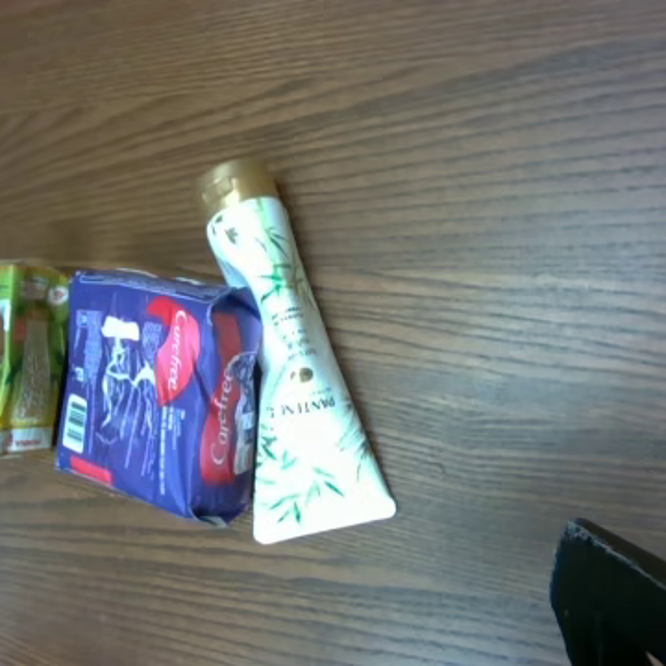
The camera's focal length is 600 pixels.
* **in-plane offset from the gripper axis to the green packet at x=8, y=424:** Left 0.17 meters, then down 0.15 meters
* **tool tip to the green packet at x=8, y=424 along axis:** 0.26 meters
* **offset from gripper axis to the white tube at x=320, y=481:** Right 0.03 meters, then down 0.13 meters
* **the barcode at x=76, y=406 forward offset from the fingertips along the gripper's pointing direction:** 0.23 meters
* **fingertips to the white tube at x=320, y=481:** 0.23 meters
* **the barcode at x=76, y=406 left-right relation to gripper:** Left
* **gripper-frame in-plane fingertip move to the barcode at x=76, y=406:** Left 0.11 meters, then down 0.12 meters
